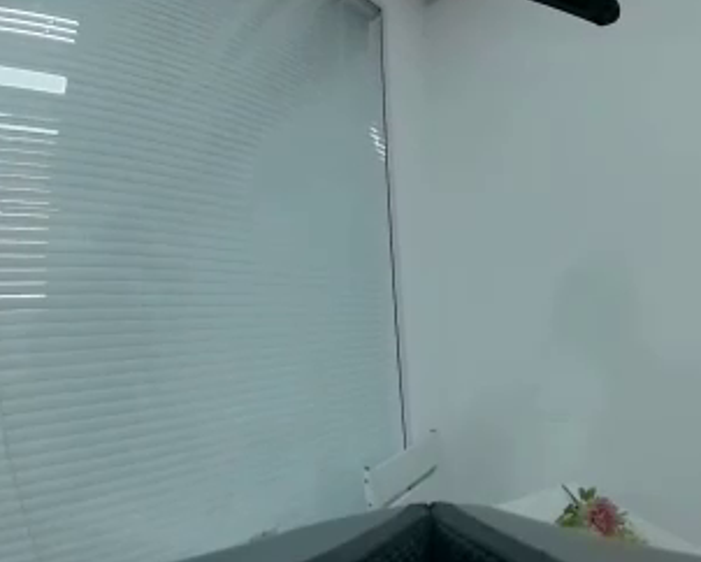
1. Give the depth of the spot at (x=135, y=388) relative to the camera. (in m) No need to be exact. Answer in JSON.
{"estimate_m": 0.57}
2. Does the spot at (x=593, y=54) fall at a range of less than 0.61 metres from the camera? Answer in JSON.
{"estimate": false}
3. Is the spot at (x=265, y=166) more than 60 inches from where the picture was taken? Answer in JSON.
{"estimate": false}
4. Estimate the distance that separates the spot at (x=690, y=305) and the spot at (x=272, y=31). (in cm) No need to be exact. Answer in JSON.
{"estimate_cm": 134}
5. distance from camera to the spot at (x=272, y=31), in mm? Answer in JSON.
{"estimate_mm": 892}
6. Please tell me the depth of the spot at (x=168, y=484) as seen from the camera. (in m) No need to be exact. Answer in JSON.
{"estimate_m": 0.55}
